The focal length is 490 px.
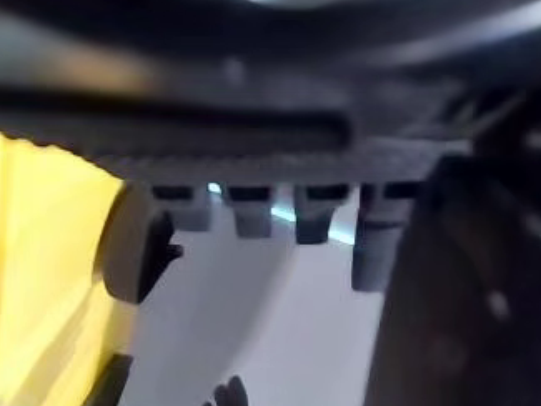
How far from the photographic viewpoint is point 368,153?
0.219 ft

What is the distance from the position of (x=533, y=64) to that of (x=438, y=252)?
0.069 feet

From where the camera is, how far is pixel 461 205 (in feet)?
0.177

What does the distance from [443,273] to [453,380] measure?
0.012 meters

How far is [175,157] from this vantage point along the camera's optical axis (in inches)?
2.97

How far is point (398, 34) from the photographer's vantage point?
5.3 cm

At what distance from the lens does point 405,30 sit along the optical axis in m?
0.053

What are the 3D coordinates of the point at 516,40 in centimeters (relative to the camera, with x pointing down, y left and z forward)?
(-1.6, -2.4, 5.2)

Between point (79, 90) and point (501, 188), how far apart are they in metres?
0.048

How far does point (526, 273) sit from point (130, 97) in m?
0.048

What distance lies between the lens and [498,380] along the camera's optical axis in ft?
0.157

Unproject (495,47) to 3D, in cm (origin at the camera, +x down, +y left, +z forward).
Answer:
(-1.5, -2.2, 5.3)

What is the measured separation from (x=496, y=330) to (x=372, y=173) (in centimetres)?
3.1

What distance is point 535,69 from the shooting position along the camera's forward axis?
54 millimetres

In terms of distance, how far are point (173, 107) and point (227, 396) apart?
43.9 centimetres

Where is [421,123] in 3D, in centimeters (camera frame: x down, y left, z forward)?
(-0.9, -1.8, 5.9)

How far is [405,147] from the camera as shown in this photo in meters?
0.064

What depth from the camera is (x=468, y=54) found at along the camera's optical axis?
5.3 centimetres
